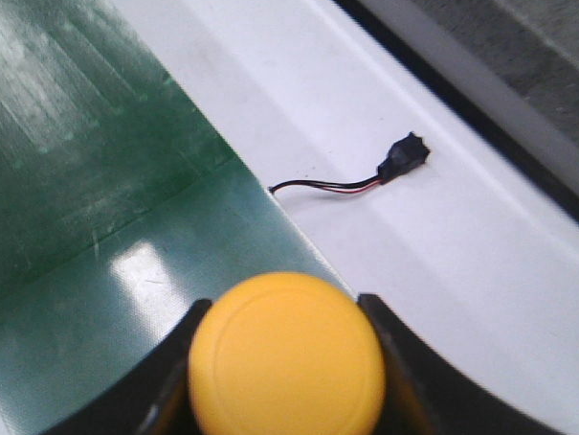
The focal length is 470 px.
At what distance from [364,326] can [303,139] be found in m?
0.26

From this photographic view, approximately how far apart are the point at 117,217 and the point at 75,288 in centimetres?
3.8

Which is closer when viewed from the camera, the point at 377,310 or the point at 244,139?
the point at 377,310

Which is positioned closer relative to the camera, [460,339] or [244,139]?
[460,339]

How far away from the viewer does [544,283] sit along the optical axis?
12.03 inches

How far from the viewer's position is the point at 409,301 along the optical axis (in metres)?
0.29

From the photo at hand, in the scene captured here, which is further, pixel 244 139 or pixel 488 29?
pixel 244 139

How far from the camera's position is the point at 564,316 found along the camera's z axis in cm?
29.7

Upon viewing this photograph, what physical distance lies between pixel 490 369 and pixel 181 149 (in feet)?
0.70

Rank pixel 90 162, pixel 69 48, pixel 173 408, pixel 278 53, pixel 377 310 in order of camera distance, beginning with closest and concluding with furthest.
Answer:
pixel 173 408, pixel 377 310, pixel 90 162, pixel 69 48, pixel 278 53

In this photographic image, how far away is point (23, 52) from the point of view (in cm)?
27.2

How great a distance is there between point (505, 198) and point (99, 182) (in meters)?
0.26

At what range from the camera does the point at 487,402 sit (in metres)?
0.07

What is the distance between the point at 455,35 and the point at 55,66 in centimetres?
25.2

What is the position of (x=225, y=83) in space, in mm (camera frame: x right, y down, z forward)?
(-49, -101, 355)

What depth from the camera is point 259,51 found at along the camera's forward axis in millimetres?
373

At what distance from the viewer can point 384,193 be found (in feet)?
1.06

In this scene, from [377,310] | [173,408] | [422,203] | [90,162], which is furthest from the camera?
[422,203]

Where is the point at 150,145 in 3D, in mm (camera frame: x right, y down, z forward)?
(-73, -38, 247)

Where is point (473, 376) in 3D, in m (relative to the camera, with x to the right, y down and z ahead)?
(0.104, 0.089, 0.273)

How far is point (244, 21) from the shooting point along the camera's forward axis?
38.6 cm

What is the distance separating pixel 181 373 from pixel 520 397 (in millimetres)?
250

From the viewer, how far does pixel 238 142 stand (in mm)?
330
